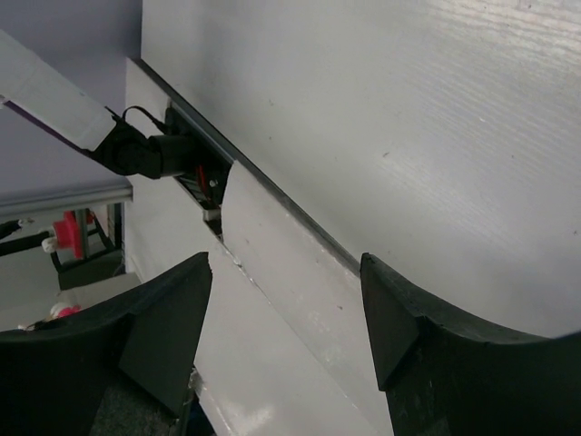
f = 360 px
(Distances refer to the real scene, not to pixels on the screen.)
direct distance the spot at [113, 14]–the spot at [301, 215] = 0.53 m
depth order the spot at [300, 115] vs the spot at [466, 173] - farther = the spot at [300, 115]
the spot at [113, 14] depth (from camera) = 0.62 m
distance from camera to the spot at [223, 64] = 0.46 m
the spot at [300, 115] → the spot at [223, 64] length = 0.16 m
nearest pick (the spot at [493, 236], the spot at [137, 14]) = the spot at [493, 236]
